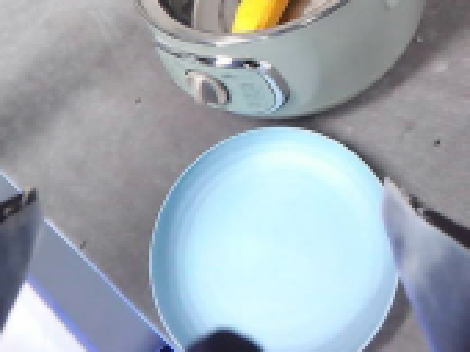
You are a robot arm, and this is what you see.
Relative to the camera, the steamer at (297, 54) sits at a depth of 360 mm.
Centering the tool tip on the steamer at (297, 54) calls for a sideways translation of 58 mm to the right.
